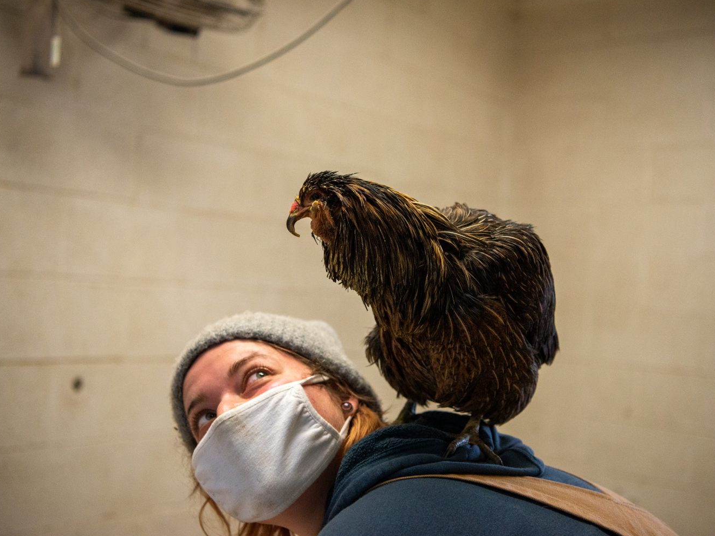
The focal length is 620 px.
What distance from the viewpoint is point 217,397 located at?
3.40ft

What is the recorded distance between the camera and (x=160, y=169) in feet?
6.53

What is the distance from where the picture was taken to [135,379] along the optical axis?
195 cm

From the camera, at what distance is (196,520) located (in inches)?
81.9

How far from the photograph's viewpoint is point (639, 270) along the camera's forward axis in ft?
7.99

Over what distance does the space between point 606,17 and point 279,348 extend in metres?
2.14

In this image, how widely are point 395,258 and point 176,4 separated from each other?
4.42ft

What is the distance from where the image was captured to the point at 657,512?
2.32m

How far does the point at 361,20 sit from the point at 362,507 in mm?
2056

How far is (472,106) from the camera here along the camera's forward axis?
275 centimetres

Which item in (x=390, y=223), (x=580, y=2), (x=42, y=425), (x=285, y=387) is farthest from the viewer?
(x=580, y=2)

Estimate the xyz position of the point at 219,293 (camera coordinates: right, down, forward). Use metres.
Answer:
(-0.46, 0.09, 2.09)

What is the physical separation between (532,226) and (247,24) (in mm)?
1361

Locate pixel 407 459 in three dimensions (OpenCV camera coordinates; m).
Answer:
(0.07, 0.27, 0.87)

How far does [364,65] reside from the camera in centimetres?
243

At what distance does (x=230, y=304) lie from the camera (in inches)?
83.2

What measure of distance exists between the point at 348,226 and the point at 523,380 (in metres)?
0.34

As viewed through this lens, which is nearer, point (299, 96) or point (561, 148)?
point (299, 96)

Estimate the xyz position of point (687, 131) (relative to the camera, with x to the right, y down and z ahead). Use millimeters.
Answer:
(1259, -520, 2325)

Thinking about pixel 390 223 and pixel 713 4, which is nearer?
pixel 390 223

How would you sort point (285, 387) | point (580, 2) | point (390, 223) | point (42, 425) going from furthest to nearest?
1. point (580, 2)
2. point (42, 425)
3. point (285, 387)
4. point (390, 223)

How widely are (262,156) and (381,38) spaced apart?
2.42 feet

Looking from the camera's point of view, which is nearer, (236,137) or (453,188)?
(236,137)
